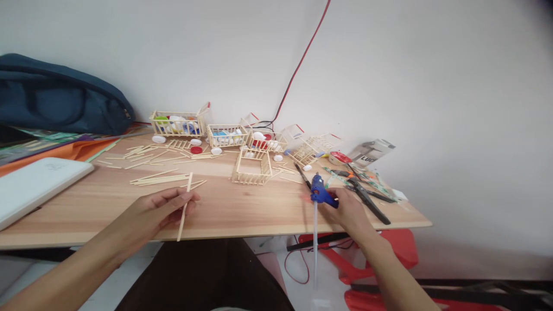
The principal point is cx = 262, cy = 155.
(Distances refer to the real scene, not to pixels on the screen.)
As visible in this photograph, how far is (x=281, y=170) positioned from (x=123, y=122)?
1.516 ft

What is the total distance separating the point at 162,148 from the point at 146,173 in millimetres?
110

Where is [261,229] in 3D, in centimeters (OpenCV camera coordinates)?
(-0.3, 20.1, 28.0)

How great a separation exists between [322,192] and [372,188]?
0.32 metres

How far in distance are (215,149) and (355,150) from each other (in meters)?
0.62

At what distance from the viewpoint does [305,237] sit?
36.79 inches

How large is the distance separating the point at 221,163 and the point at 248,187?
0.12 m

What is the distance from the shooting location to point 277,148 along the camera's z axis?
47.4cm

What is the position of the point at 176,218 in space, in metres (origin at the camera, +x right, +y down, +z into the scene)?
(-0.150, 0.146, 0.240)

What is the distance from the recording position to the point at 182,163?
14.24 inches

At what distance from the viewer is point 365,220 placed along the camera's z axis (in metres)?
0.28

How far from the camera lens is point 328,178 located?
48.9 centimetres

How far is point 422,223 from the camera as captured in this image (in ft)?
1.41

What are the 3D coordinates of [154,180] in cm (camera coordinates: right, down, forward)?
(-23.4, 7.2, 29.8)

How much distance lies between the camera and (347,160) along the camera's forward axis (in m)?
0.61

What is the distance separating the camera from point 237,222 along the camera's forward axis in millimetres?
279

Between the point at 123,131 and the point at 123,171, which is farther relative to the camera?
the point at 123,131

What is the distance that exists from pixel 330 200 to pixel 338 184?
167 mm

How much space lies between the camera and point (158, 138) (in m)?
0.39
